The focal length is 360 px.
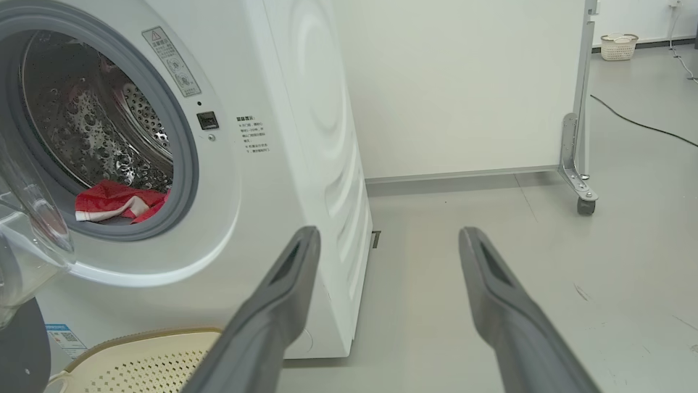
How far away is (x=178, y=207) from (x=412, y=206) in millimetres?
741

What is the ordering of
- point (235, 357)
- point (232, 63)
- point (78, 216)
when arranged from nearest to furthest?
1. point (235, 357)
2. point (232, 63)
3. point (78, 216)

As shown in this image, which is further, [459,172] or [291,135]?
[459,172]

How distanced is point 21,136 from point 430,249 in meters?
0.79

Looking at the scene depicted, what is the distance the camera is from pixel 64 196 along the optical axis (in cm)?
58.8

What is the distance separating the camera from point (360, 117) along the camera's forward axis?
105.0 centimetres

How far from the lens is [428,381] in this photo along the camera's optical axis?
0.54m

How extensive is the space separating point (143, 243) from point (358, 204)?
1.406 feet

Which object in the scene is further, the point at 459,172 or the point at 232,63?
the point at 459,172

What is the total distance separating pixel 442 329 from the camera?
2.082ft

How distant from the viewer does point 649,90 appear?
5.722 ft

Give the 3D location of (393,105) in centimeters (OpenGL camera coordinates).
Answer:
(12.5, 25.4, -102.8)

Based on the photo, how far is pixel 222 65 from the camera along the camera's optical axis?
1.343 feet

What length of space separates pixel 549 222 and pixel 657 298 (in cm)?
31.8

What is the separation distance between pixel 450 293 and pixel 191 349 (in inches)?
19.49

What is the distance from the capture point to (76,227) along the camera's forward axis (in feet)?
1.86

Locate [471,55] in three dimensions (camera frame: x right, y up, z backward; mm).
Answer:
(323, 370, -958)

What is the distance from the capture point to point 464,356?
0.57m

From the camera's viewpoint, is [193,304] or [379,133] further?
[379,133]

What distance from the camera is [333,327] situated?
572mm

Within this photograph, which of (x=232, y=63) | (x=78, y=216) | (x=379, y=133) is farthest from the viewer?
(x=379, y=133)

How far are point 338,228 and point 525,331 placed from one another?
556 mm

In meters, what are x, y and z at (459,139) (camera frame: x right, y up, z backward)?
(0.325, 0.167, -1.048)
